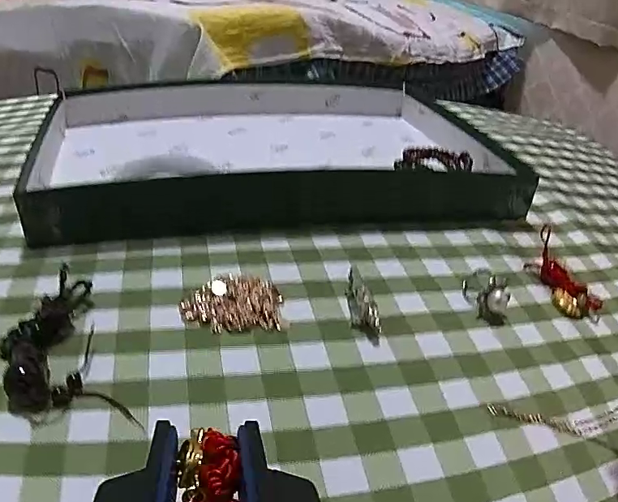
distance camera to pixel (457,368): 20.6 cm
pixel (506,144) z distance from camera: 49.7 cm
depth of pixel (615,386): 20.9 cm
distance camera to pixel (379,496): 14.9 cm
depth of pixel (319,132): 42.7 cm
